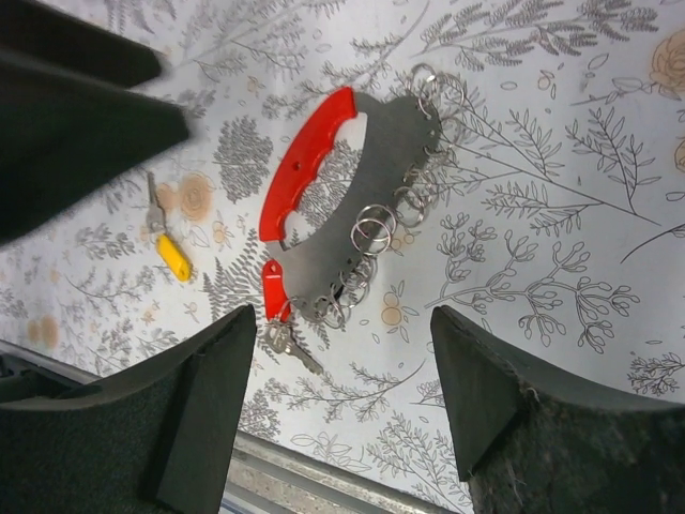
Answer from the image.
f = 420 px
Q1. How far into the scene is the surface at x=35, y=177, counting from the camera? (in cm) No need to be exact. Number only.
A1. 14

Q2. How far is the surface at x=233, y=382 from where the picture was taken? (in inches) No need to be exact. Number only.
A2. 5

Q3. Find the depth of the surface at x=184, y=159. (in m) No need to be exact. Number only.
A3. 0.35

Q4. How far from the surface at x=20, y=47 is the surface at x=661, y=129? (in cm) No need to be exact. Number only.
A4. 28

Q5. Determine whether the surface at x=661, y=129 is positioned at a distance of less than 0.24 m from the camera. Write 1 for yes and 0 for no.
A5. 1

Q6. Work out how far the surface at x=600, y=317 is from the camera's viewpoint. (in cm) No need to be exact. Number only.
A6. 20

